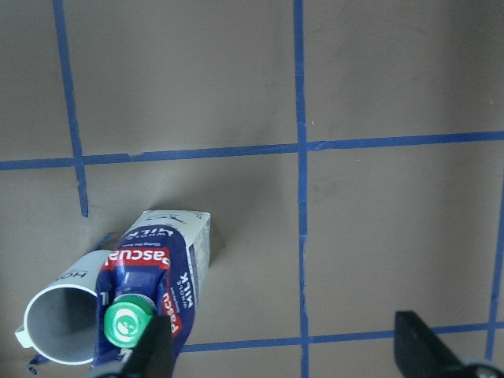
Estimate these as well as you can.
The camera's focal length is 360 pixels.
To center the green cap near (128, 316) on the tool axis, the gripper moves 0.092 m to the left and 0.029 m down.
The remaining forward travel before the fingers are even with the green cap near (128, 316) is 0.069 m.
